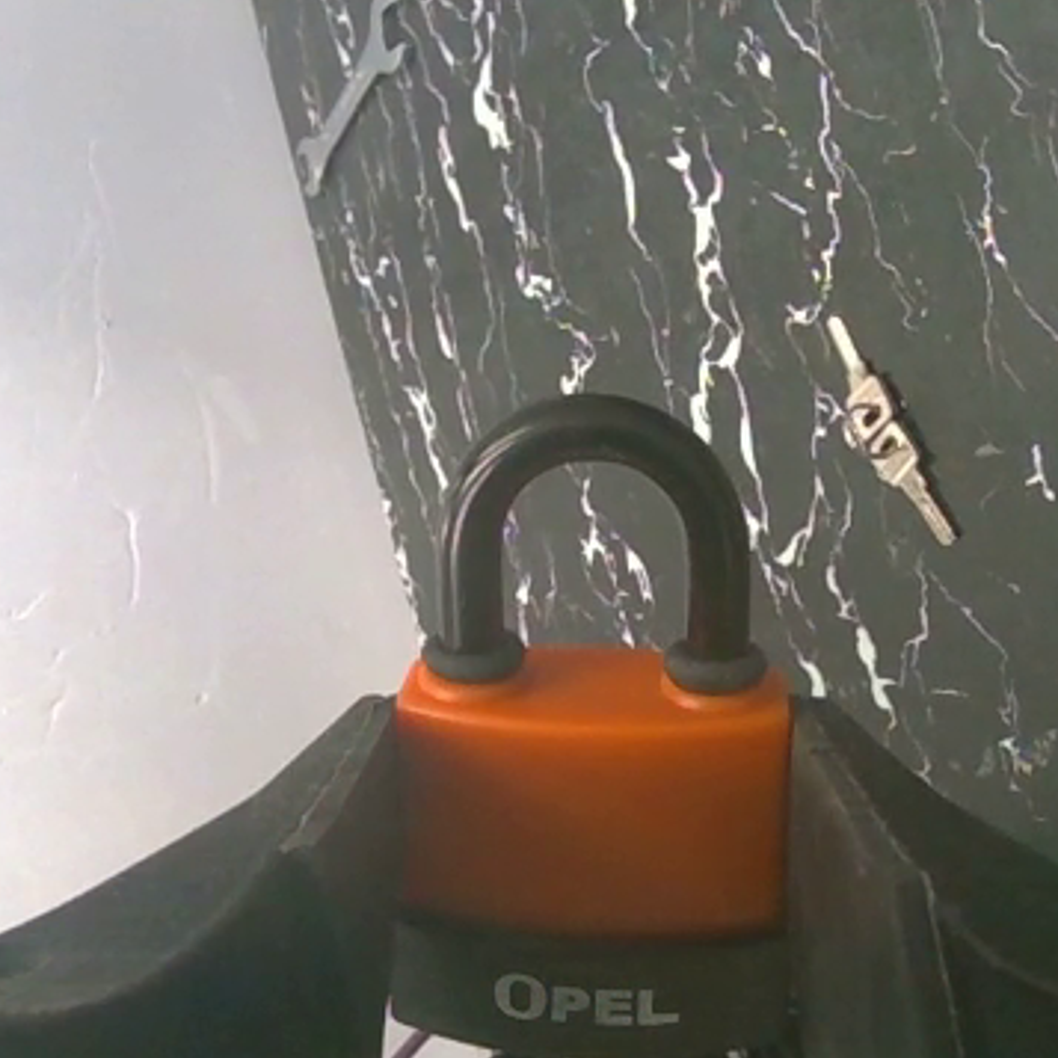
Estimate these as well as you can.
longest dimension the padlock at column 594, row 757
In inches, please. Around 2.8 inches, longest side.
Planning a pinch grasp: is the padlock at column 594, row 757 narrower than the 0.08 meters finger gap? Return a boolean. True
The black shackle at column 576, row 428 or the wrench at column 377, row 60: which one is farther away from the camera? I'd go with the wrench.
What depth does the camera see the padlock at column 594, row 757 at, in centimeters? The camera is 12.9 centimeters from the padlock at column 594, row 757.
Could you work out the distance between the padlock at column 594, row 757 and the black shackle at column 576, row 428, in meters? Just about 0.033 meters.
